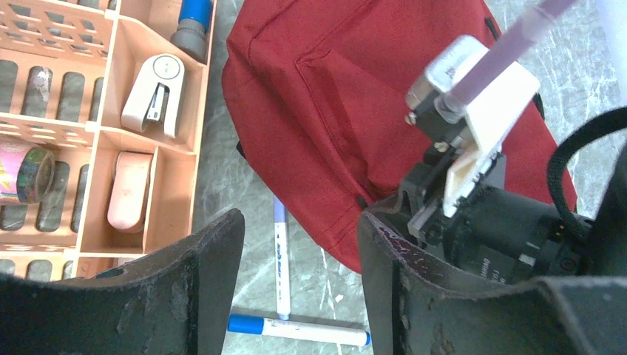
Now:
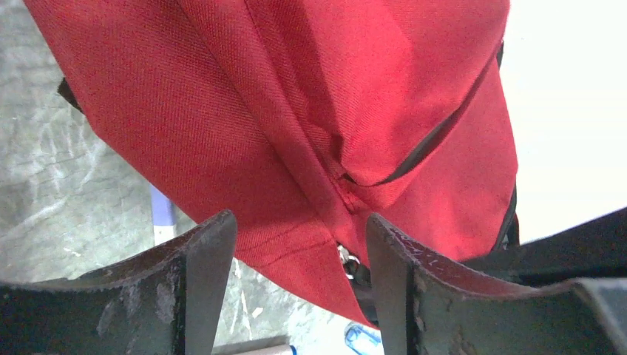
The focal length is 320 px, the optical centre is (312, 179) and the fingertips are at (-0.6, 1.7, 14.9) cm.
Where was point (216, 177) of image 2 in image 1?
[303, 188]
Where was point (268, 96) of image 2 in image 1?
[323, 143]
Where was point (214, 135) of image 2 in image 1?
[302, 163]
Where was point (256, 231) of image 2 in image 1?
[324, 220]
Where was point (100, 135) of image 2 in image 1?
[251, 165]
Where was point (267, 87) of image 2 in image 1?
[323, 139]
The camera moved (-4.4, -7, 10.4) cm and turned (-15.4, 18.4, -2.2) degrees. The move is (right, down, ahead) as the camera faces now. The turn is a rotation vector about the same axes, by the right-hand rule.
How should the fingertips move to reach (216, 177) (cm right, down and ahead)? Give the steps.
In image 1: (303, 188)
Lens distortion: small
With the camera's turn undone = (303, 188) rotated by (15.4, -18.4, 2.2) degrees = (194, 95)
Disparity in y = 95 - 177 = -82 px
Pixels from centre = 95 - 179 = -84 px
Depth = (focal length · move down - pixels from centre · move ahead) / disparity = (320 · (-7) - (-84) · 10.4) / (-82) = (-2240 - (-873.6)) / (-82) = -1366.4 / (-82) = 16.7 cm
Right of the camera = (x - centre x) · depth / focal length = (216 - 312) · 16.7 / 320 = -5.0 cm
Down from the camera = (y - centre y) · depth / focal length = (177 - 179) · 16.7 / 320 = -0.1 cm
From the fingertips = (right, down, depth) - fingertips = (-5.0, -0.1, 16.7) - (-0.6, 1.7, 14.9) = (-4.4, -1.8, 1.8) cm
If I closed now, would that point be between the fingertips? no
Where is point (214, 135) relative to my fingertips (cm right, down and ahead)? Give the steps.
In image 1: (302, 163)
Lens distortion: small
With the camera's turn undone = (302, 163) rotated by (15.4, -18.4, 2.2) degrees = (193, 66)
Disparity in y = 66 - 135 = -69 px
Pixels from centre = 66 - 179 = -113 px
Depth = (focal length · move down - pixels from centre · move ahead) / disparity = (320 · (-7) - (-113) · 10.4) / (-69) = (-2240 - (-1175.2)) / (-69) = -1064.8 / (-69) = 15.4 cm
Right of the camera = (x - centre x) · depth / focal length = (214 - 312) · 15.4 / 320 = -4.7 cm
Down from the camera = (y - centre y) · depth / focal length = (135 - 179) · 15.4 / 320 = -2.1 cm
From the fingertips = (right, down, depth) - fingertips = (-4.7, -2.1, 15.4) - (-0.6, 1.7, 14.9) = (-4.1, -3.8, 0.5) cm
If I closed now, would that point be between the fingertips? no
